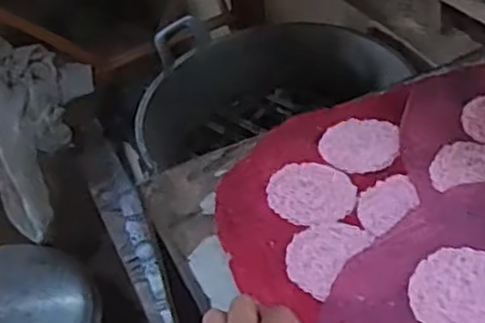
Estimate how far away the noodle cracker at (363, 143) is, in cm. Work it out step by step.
Endpoints: (317, 148), (399, 147)
Real size ≈ 8.1 cm
Size in pixels = √((399 - 317)² + (148 - 147)²) = 82 px
Focal length ≈ 680 px
Depth = focal length · real size / size in pixels = 680 · 8.1 / 82 = 67.2 cm
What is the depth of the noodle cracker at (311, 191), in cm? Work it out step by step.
Endpoints: (265, 195), (356, 195)
Real size ≈ 8.4 cm
Size in pixels = 356 - 265 = 91 px
Depth = focal length · real size / size in pixels = 680 · 8.4 / 91 = 62.8 cm
